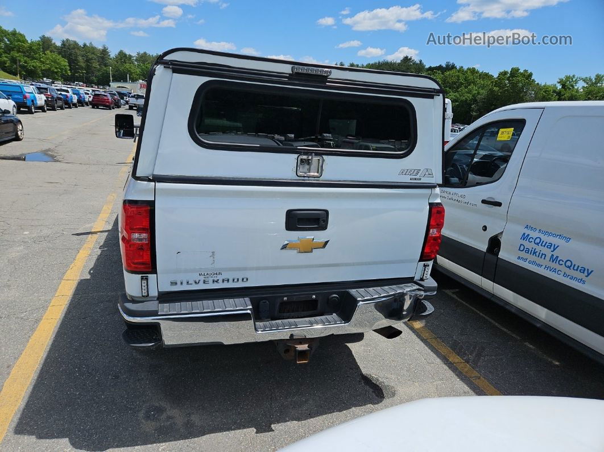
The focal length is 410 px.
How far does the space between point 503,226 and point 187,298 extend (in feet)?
9.71

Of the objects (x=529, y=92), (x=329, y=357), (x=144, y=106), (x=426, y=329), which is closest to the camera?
(x=144, y=106)

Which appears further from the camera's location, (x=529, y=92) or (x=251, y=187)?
(x=529, y=92)

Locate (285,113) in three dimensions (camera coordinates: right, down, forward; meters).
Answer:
(-0.12, -0.79, 2.84)

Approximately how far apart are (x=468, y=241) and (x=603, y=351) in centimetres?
155

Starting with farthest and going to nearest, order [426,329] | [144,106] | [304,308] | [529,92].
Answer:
1. [529,92]
2. [426,329]
3. [304,308]
4. [144,106]

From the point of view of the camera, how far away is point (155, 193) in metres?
2.30

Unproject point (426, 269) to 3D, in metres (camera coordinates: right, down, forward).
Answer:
(0.97, 0.34, 3.15)

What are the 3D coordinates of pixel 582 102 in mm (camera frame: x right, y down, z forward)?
(2373, -1048, 3428)

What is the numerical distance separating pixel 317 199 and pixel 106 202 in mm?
6465

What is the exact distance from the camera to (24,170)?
33.1 feet

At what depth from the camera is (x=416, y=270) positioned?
10.2 ft

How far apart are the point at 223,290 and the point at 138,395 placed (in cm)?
100

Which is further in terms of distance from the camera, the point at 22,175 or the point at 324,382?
the point at 22,175

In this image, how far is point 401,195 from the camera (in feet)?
9.40

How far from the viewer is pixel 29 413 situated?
258 cm

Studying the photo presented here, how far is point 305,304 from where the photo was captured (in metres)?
2.83

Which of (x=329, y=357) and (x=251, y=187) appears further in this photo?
(x=329, y=357)

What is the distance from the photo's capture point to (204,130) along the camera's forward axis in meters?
2.54

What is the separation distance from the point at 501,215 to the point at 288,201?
2363mm

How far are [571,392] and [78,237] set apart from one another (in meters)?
6.05

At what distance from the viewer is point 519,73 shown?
53.7 m

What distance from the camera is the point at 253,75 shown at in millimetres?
2434
